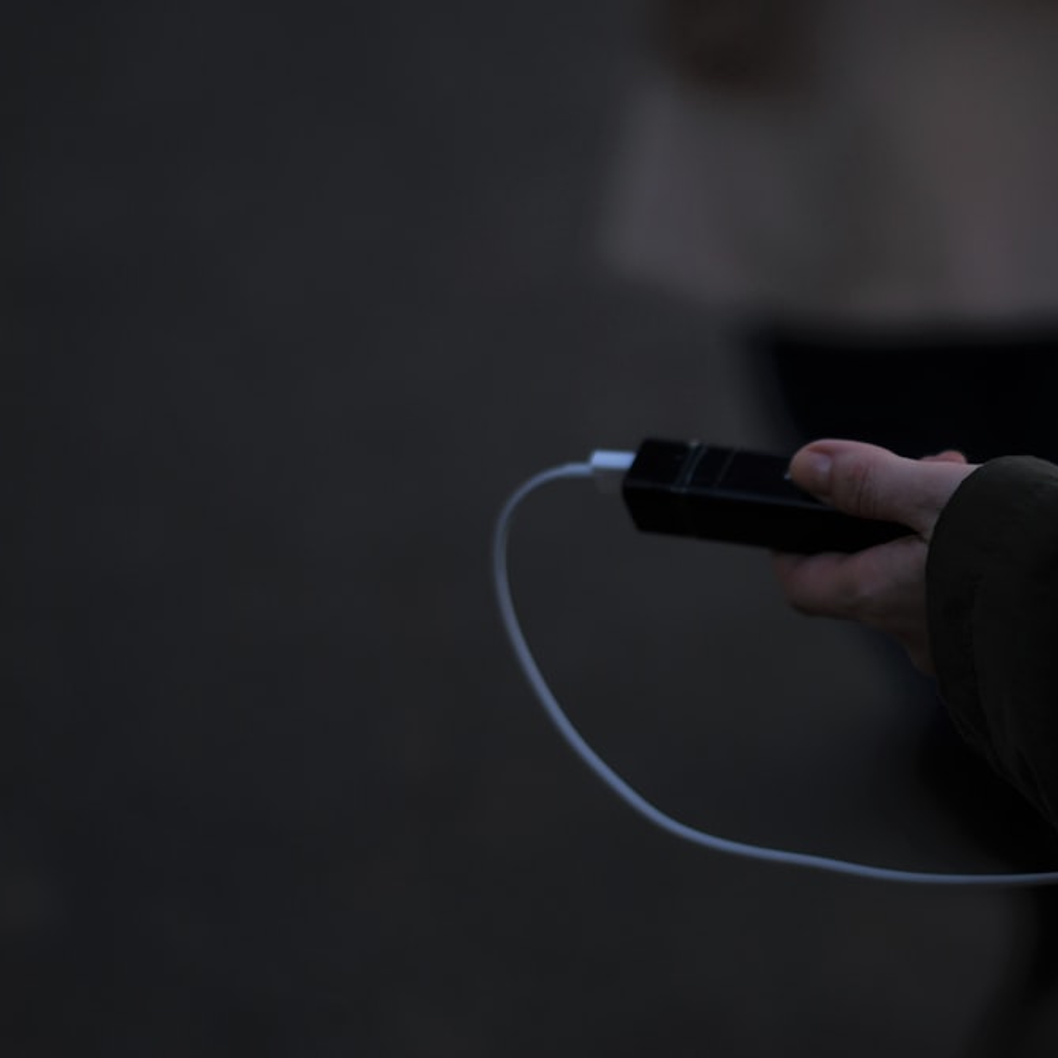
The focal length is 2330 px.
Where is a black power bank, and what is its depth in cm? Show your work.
Position in the image: (737, 500)
Opposite edges: (627, 475), (908, 535)
Span in the image = sqrt((908 - 627)^2 + (535 - 475)^2) = 287 px
Real span ≈ 9.3 cm
Distance = focal length * real span / span in the image = 2330 * 9.3 / 287 = 75.5 cm
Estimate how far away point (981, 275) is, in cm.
95.8
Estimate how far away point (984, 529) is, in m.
0.660
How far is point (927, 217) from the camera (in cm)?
93.8
